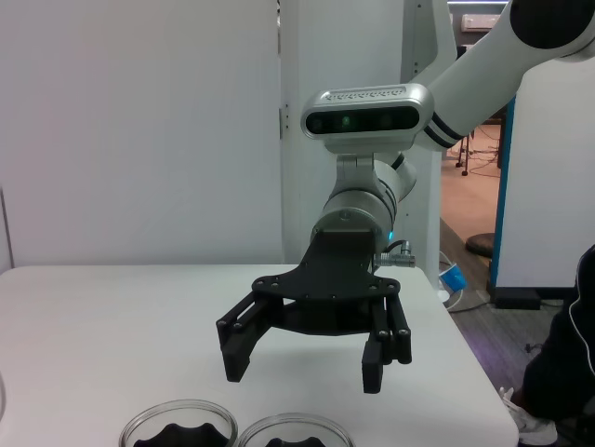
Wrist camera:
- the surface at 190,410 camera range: 18.9 in.
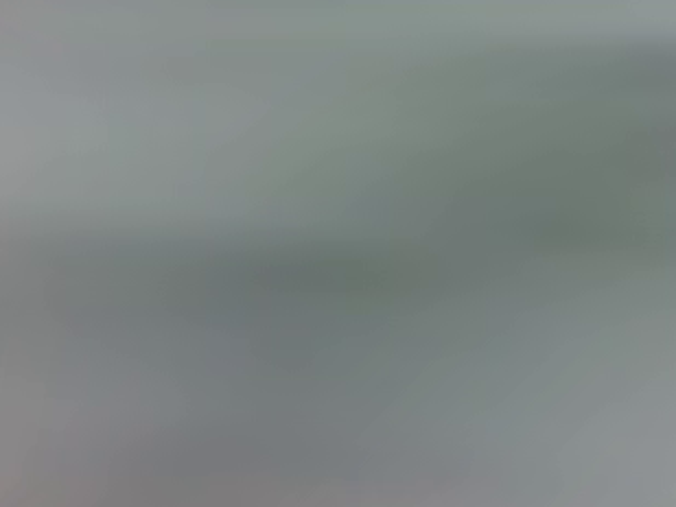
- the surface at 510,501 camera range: 10.3 in.
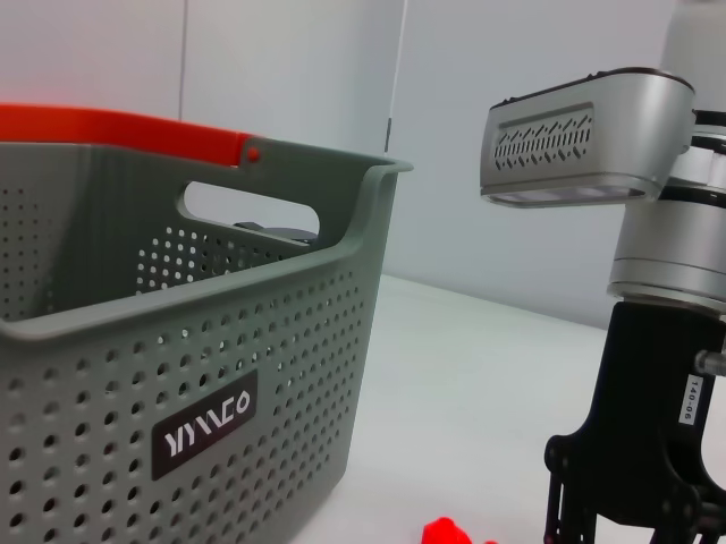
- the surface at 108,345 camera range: 8.0 in.
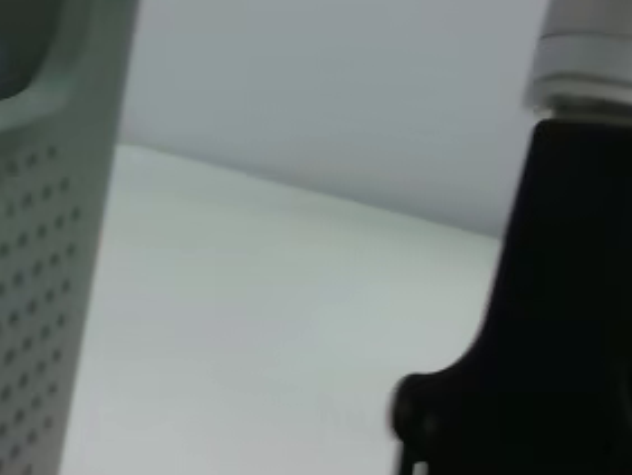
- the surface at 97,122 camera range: 13.8 in.
